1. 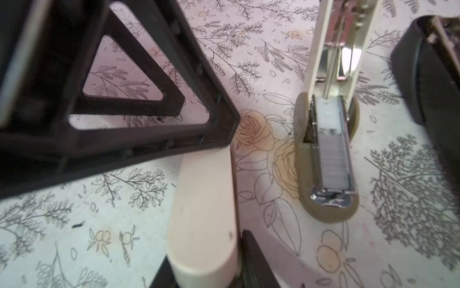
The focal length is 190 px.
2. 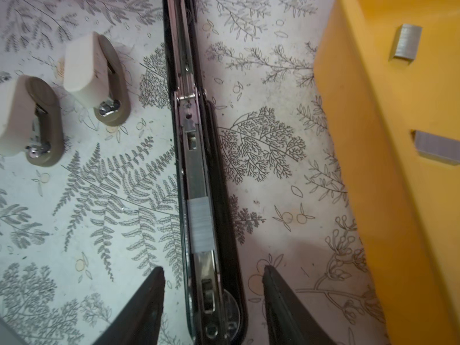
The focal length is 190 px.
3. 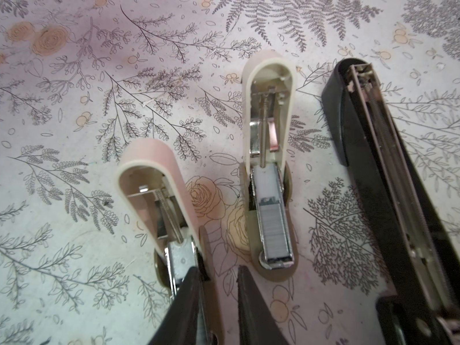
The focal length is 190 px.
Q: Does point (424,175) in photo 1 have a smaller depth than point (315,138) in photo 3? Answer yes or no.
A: yes
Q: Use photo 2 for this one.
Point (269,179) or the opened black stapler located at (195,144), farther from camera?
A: point (269,179)
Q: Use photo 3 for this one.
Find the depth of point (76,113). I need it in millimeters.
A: 156 millimetres
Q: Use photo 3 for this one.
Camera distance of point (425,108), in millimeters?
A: 154 millimetres
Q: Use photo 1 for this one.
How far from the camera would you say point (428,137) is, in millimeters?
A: 123 millimetres
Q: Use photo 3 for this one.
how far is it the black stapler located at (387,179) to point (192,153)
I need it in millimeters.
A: 119 millimetres
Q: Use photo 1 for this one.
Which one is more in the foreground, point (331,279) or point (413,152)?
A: point (331,279)
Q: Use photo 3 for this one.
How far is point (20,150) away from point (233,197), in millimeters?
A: 175 millimetres
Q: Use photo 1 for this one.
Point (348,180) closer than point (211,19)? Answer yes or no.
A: yes
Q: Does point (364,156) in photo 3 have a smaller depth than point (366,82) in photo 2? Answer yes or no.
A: no
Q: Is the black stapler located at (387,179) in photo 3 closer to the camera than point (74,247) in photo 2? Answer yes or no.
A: yes
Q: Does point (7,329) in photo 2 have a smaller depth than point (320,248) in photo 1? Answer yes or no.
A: no
